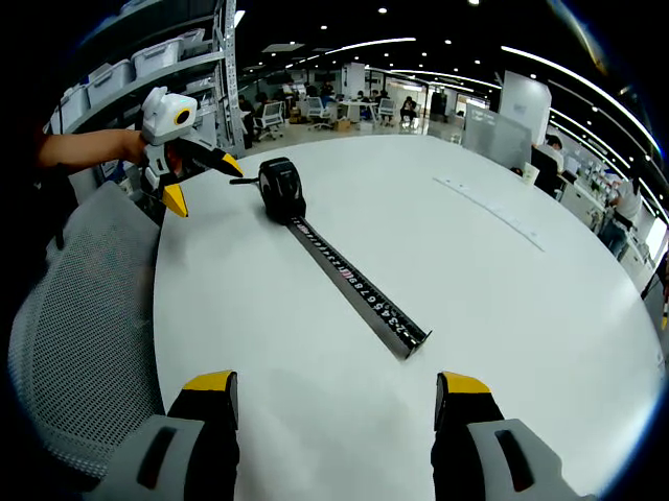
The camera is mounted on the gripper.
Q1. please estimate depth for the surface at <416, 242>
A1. 27.0 centimeters.

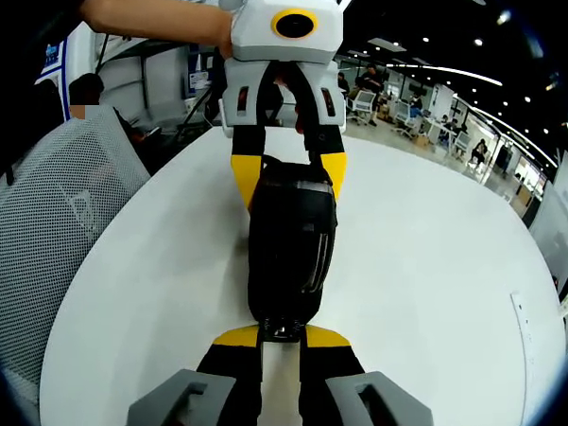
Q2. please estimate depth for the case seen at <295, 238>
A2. 9.9 centimeters.

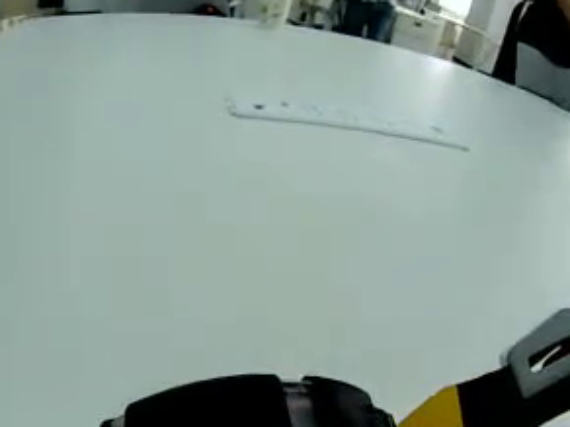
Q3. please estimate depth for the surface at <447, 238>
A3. 31.1 centimeters.

